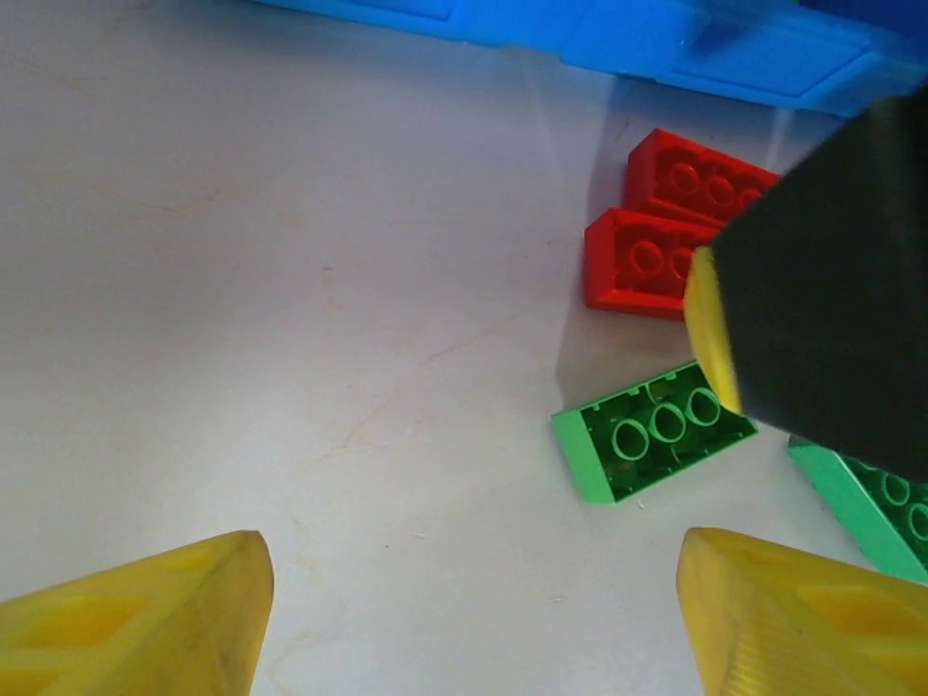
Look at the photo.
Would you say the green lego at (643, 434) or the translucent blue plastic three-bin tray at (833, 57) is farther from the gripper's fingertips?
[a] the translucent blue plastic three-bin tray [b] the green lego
a
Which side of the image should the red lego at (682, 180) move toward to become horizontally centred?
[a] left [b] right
a
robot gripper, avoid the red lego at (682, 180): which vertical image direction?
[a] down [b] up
a
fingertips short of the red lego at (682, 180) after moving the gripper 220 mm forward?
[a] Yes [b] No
b
